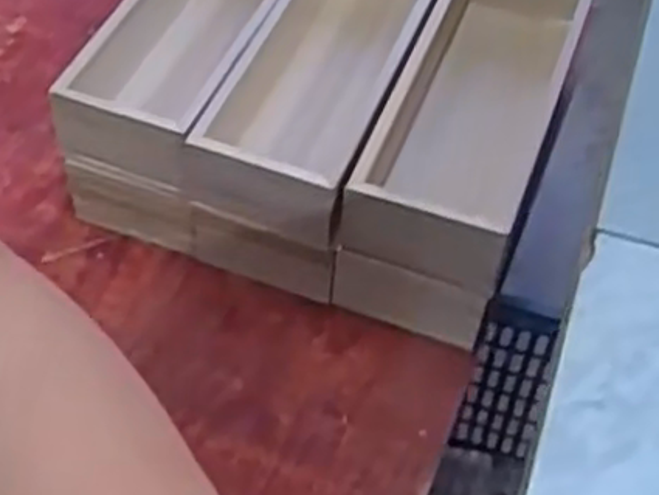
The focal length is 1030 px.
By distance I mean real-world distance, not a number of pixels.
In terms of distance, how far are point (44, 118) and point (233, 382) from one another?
0.924 feet

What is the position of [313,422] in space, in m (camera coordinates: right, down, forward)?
(-0.010, 0.112, 0.666)

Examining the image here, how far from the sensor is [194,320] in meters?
0.718

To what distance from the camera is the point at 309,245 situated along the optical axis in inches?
26.70

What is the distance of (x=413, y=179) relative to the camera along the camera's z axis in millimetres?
696

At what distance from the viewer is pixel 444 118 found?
2.387 feet

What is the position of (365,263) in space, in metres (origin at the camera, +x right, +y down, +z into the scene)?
(0.023, 0.010, 0.678)

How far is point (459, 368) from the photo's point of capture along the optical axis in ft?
2.264

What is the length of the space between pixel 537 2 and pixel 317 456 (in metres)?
0.404

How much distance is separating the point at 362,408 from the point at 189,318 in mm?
138

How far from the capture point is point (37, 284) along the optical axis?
24.7 centimetres

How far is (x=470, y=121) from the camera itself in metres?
0.707

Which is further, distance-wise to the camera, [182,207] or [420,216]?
[182,207]

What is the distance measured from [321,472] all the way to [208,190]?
0.635 feet

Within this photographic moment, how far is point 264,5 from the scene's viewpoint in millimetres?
742

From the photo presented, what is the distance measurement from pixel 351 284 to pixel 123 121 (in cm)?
18.6

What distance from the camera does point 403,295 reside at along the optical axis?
27.30 inches

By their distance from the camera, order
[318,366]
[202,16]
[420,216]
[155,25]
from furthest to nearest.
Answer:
[202,16] > [155,25] > [318,366] > [420,216]

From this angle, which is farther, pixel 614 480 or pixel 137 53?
pixel 137 53

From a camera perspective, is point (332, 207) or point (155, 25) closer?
point (332, 207)

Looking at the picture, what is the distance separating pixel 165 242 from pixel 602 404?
1.323 ft

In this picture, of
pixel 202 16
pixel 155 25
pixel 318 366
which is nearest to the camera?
pixel 318 366

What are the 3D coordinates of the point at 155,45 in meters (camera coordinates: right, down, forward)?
(-0.134, -0.156, 0.786)
